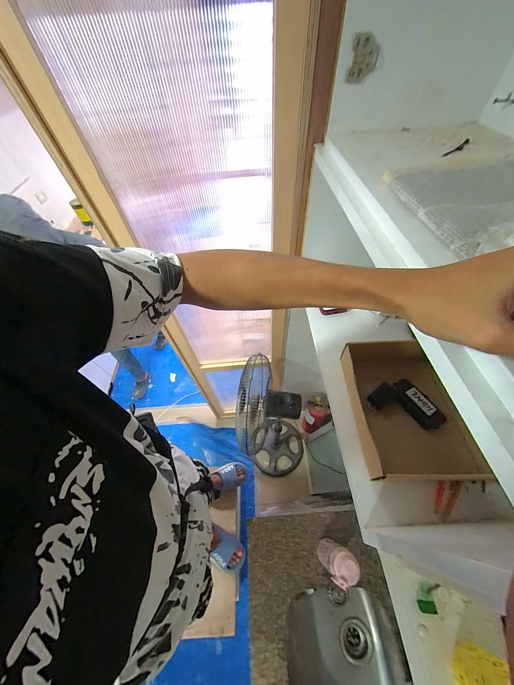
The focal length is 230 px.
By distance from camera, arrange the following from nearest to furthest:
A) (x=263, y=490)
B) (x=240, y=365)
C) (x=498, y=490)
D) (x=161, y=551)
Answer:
1. (x=161, y=551)
2. (x=498, y=490)
3. (x=240, y=365)
4. (x=263, y=490)

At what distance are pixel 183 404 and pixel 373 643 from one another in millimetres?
1811

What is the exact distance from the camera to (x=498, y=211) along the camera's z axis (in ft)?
0.891

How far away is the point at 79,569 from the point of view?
0.674ft

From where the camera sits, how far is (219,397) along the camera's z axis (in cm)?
190.0

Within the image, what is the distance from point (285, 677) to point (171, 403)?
1817mm

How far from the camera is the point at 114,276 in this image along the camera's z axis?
0.226 m

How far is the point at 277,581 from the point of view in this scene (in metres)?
0.798

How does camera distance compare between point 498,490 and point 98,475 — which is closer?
point 98,475

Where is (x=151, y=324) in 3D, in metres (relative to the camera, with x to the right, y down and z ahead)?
(-0.127, -0.022, 0.280)

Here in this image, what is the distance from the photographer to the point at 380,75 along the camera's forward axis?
416 mm

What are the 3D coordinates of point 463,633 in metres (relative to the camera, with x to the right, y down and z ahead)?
(0.261, 0.369, 0.293)

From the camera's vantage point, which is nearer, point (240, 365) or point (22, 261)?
point (22, 261)

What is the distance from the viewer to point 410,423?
0.487 meters

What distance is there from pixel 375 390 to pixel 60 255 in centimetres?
56.7

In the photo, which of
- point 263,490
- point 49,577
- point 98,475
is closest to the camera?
point 49,577

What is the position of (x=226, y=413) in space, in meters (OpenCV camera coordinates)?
(-0.266, 0.619, 2.015)

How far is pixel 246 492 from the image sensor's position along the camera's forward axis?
1749 millimetres

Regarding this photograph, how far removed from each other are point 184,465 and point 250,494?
5.088 feet

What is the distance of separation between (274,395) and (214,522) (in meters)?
0.726

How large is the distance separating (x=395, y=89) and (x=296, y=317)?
67.2 cm

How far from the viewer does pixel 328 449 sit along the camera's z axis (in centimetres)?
168.0
